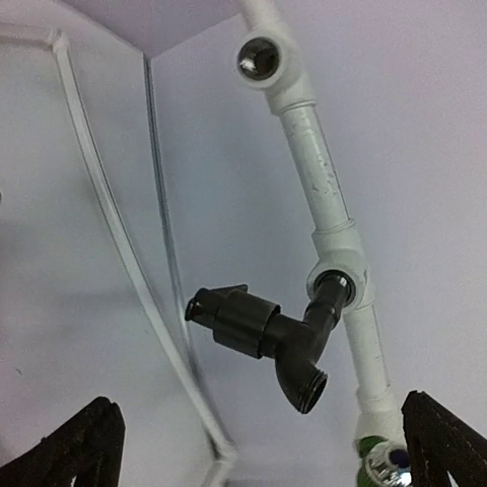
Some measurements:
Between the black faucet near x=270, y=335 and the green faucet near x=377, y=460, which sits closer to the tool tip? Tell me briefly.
The black faucet is closer.
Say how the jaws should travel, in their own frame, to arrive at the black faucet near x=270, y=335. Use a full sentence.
Go 0.1 inches to the right, 1.6 inches down and 3.4 inches forward.
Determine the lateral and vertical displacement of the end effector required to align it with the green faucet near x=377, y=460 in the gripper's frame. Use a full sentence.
The gripper should go 3.5 inches to the right and 6.4 inches down.
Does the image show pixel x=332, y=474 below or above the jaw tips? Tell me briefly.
Pixel x=332, y=474 appears below the jaw tips in the image.
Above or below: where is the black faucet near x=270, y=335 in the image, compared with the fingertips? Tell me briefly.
The black faucet near x=270, y=335 appears above the fingertips in the image.
